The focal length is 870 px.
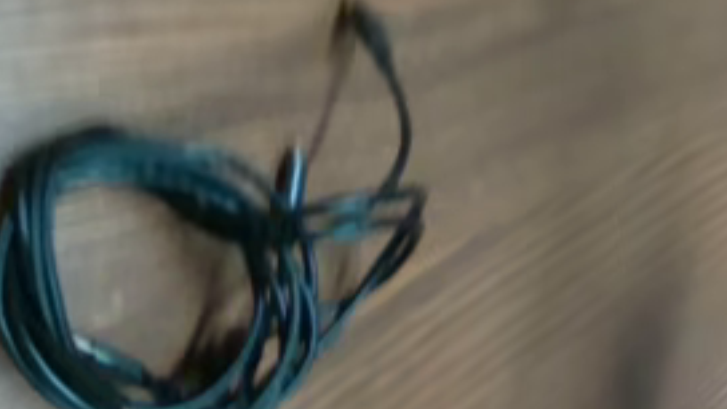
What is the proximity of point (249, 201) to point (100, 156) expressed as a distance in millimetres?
60

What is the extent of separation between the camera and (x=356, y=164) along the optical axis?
1.238ft

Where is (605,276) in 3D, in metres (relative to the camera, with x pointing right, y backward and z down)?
(0.133, -0.500, 0.041)

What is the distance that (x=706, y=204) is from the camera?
0.579 m

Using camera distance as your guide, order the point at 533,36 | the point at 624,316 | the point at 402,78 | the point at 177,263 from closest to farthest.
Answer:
the point at 177,263 → the point at 402,78 → the point at 533,36 → the point at 624,316

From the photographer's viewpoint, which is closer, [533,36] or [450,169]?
[450,169]

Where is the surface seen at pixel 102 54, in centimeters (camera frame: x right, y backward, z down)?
(-9.1, -29.8, -5.2)

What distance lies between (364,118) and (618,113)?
0.642 ft

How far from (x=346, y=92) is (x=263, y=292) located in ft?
0.336

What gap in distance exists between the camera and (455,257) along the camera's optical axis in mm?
417

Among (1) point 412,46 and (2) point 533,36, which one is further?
(2) point 533,36

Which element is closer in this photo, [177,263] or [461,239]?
[177,263]

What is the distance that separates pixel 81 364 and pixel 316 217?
125 millimetres

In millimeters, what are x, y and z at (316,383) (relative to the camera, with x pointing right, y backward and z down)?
(-20, -358, 74)

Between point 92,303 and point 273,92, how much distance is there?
0.113 m

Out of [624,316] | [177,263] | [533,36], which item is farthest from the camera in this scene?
[624,316]

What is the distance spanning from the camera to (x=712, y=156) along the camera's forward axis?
585 mm

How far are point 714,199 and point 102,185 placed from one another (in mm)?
429

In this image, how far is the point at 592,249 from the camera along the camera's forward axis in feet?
1.618

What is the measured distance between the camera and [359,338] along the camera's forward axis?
1.227 feet

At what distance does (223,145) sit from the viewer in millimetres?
331

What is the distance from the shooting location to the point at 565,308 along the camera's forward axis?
0.475 meters

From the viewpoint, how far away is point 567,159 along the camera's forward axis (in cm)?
48.0
